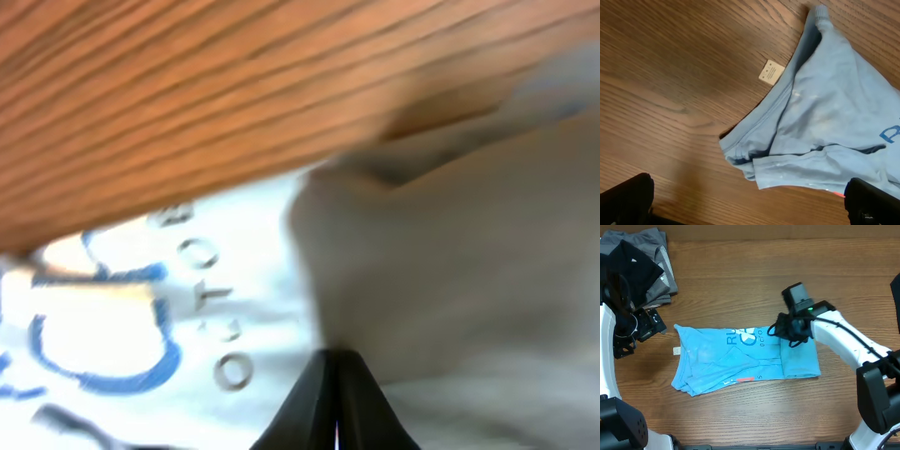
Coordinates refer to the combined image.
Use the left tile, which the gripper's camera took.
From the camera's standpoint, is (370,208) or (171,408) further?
(171,408)

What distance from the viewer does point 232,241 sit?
150 millimetres

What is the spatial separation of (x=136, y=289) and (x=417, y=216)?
114 millimetres

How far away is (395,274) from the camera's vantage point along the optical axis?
0.427 ft

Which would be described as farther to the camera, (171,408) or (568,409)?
(171,408)

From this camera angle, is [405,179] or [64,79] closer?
[405,179]

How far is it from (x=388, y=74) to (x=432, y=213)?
0.044 m

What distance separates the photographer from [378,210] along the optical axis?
128 mm

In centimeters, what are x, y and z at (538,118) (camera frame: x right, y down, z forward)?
(6.7, -3.0, 10.8)

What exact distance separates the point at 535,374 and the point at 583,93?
0.086m

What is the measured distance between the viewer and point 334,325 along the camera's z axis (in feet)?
0.456

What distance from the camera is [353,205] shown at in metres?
0.130

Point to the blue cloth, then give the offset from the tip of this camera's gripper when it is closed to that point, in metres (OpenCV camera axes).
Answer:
(501,251), offset (0.053, -0.026, 0.024)

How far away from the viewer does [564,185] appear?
0.355ft

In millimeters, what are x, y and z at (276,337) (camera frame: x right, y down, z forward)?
(-8, 41, 151)

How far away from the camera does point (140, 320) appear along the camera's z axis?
0.165m

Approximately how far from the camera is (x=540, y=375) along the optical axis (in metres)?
0.123

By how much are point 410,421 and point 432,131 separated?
9.7cm
